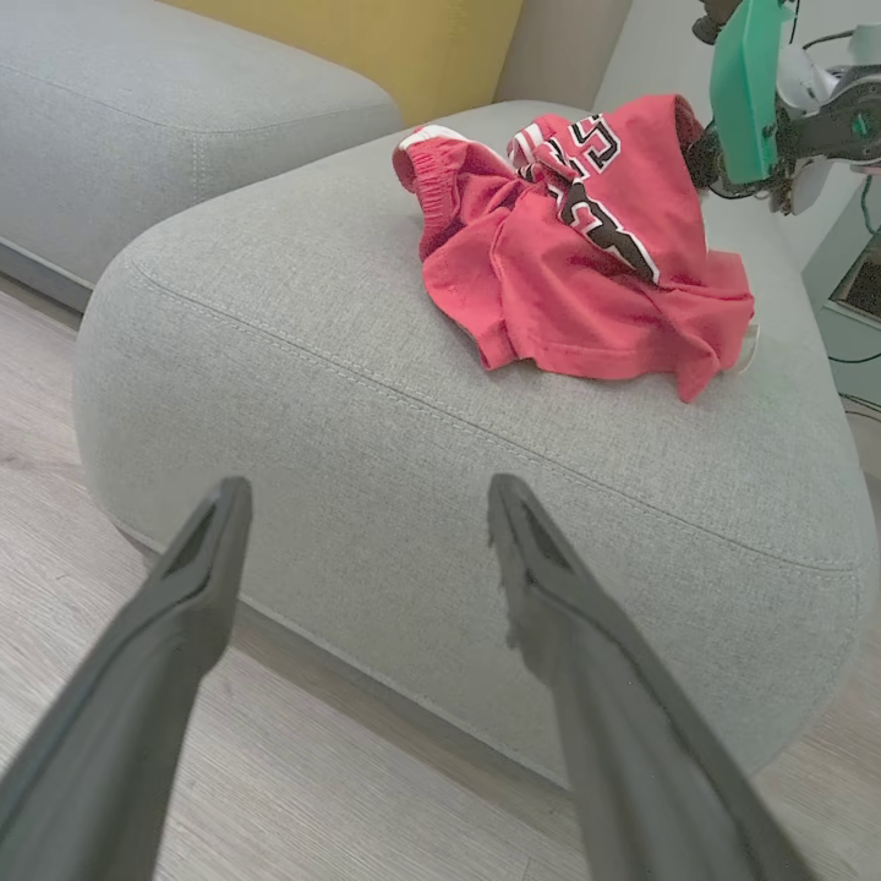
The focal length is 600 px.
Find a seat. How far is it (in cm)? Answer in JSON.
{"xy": [339, 356], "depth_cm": 35.9}
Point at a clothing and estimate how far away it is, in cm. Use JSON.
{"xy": [573, 257], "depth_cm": 34.3}
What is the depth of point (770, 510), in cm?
32.5
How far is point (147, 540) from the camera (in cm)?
48.5
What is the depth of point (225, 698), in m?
0.519
